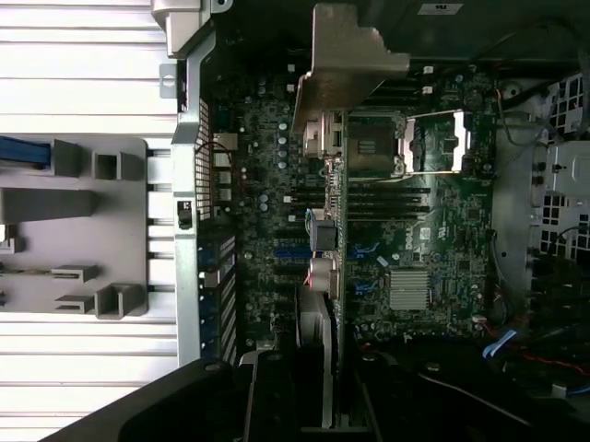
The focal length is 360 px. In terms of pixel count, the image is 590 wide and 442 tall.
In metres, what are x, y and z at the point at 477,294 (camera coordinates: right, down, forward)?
(0.209, 0.078, 0.409)

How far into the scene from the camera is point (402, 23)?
1.002ft

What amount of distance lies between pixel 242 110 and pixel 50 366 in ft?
1.264

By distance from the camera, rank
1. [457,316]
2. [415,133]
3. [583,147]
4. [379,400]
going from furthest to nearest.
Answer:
[457,316] > [415,133] > [583,147] > [379,400]

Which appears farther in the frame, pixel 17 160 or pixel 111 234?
pixel 111 234

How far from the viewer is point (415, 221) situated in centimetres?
40.1

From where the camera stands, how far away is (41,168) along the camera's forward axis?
372mm

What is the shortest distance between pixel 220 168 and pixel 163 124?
0.315 feet

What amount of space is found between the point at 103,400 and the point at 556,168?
54.7 cm

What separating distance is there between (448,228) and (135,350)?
39.2cm

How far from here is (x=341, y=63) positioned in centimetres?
8.9

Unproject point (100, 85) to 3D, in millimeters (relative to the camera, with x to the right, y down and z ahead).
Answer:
(-219, -159, 408)

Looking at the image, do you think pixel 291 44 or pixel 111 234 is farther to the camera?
pixel 111 234

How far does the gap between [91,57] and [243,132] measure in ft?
0.642

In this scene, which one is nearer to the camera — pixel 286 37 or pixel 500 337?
pixel 286 37

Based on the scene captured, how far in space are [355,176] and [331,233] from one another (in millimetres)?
274

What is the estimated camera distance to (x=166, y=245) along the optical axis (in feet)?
1.388

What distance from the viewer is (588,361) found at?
0.338 m

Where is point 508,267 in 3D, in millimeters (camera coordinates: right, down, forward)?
(250, 49, 420)

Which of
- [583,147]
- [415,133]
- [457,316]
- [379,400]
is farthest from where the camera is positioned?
[457,316]

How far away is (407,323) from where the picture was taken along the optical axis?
1.355 feet

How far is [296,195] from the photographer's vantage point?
393 millimetres

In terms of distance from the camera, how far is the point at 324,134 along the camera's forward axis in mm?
125
